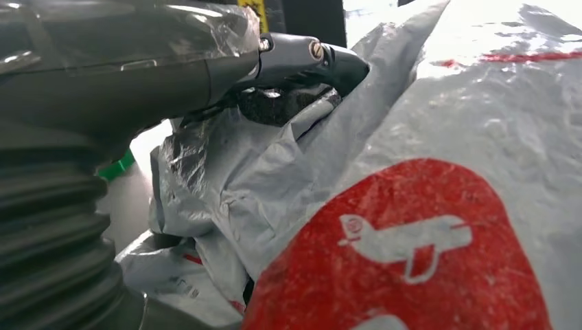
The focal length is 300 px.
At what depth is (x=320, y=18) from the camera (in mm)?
275

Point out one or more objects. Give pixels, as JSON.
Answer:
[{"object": "crumpled parcel", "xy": [425, 171]}]
